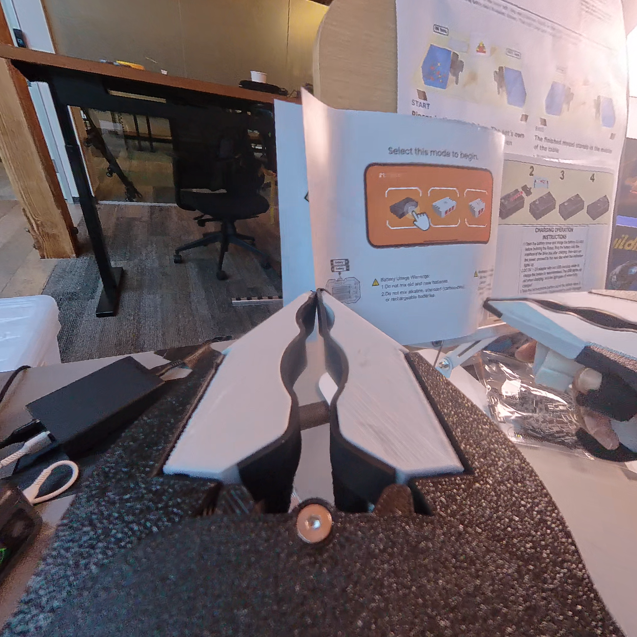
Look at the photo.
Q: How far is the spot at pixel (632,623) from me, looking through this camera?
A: It's roughly 22.7 centimeters from the lens.
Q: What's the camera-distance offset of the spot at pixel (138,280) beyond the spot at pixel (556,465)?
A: The spot at pixel (138,280) is 161.0 centimeters farther back.
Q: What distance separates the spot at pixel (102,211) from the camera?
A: Close to 289.7 centimeters.
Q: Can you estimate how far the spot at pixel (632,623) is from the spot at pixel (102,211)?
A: approx 367.4 centimeters
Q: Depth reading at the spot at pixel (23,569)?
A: Estimated at 21.4 centimeters.
